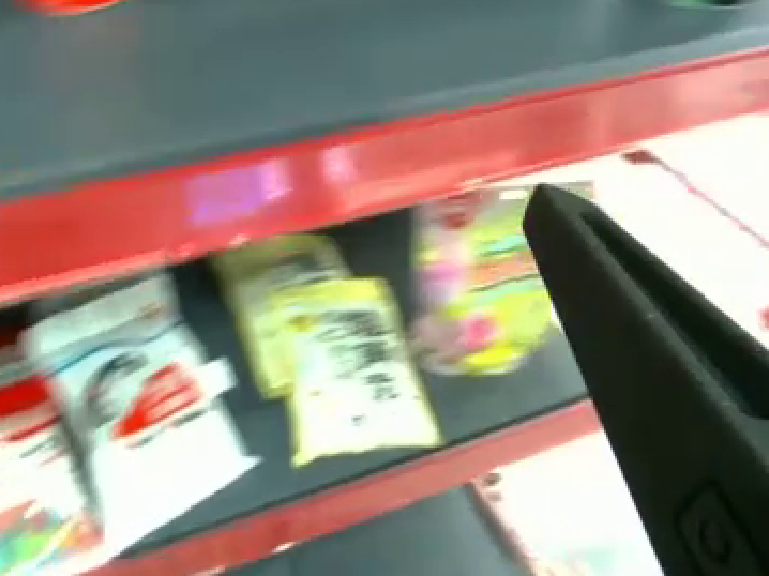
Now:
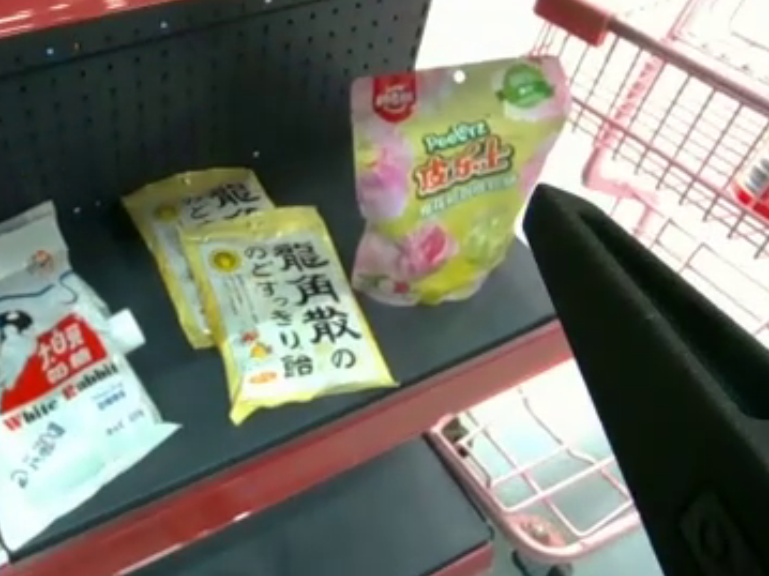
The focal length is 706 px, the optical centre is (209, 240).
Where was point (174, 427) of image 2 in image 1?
[257, 459]
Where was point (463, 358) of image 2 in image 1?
[500, 427]
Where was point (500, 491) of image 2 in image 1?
[528, 540]
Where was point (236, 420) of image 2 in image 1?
[299, 464]
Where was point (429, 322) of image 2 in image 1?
[474, 391]
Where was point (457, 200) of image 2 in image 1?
[504, 293]
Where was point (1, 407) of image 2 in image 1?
[114, 434]
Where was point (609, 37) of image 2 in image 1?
[651, 165]
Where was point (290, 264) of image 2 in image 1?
[357, 330]
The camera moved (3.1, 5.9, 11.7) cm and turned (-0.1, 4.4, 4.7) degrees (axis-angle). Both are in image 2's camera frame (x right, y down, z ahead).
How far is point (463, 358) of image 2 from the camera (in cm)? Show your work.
In image 1: (500, 427)
Lens distortion: small
Corrected for the turn = (500, 427) rotated by (0.1, -4.4, -4.7) degrees = (452, 399)
Shift in y = 399 − 358 = 41 px
Pixels from centre = 399 − 240 = 159 px
Depth = (focal length × move down − pixels from centre × move ahead) ÷ shift = (706 × 5.9 − 159 × 11.7) ÷ 41 = (4165.4 − 1860.3) ÷ 41 = 2305.1 ÷ 41 = 56.2 cm
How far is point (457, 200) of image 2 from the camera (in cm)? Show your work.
In image 1: (504, 293)
Lens distortion: small
Corrected for the turn = (504, 293) rotated by (0.1, -4.4, -4.7) degrees = (445, 269)
Shift in y = 269 − 200 = 69 px
Pixels from centre = 269 − 240 = 29 px
Depth = (focal length × move down − pixels from centre × move ahead) ÷ shift = (706 × 5.9 − 29 × 11.7) ÷ 69 = (4165.4 − 339.3) ÷ 69 = 3826.1 ÷ 69 = 55.5 cm
